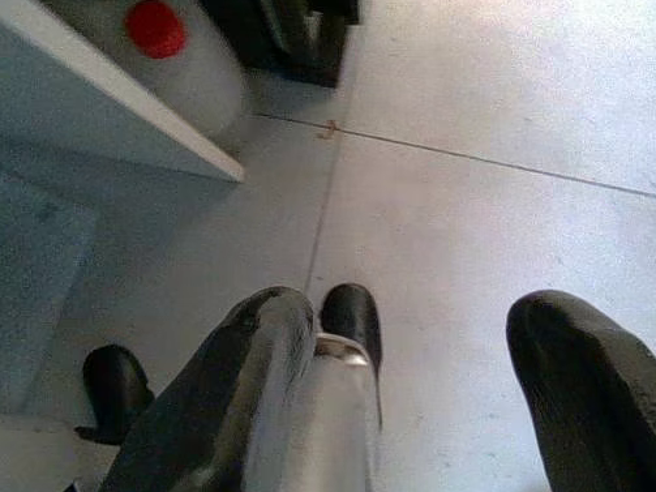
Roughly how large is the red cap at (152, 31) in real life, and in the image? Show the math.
Physical size ≈ 4.1 cm
Edges: (136, 46), (174, 12)
Size in the image = √((174 − 136)² + (46 − 12)²) = 51 px
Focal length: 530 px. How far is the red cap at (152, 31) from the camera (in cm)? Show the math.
Distance = focal length × physical size ÷ size in the image = 530 × 4.1 ÷ 51 = 42.6 cm
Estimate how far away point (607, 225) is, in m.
0.633
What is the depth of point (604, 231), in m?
0.633
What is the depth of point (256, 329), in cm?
7.9
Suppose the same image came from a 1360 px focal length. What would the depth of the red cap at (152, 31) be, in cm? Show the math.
Distance = focal length × physical size ÷ size in the image = 1360 × 4.1 ÷ 51 = 109.3 cm
